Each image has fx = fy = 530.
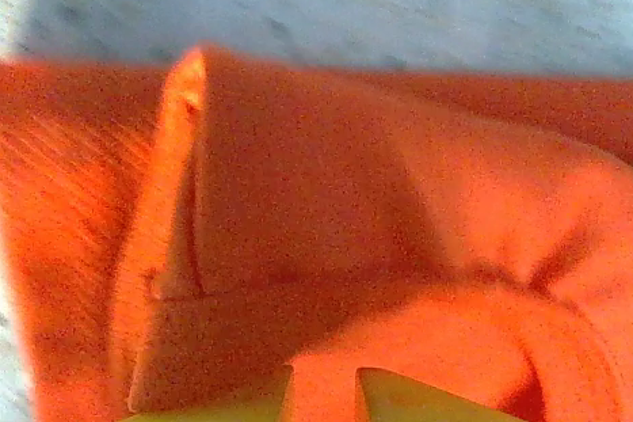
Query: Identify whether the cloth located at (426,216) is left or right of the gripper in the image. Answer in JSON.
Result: {"estimate": "right"}
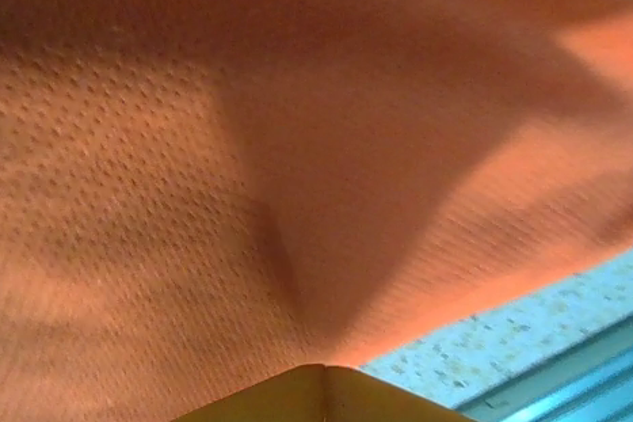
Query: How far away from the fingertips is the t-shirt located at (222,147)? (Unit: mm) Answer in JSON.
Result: {"estimate_mm": 47}
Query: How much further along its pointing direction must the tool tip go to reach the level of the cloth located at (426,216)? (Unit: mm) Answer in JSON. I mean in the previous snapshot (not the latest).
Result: {"estimate_mm": 31}
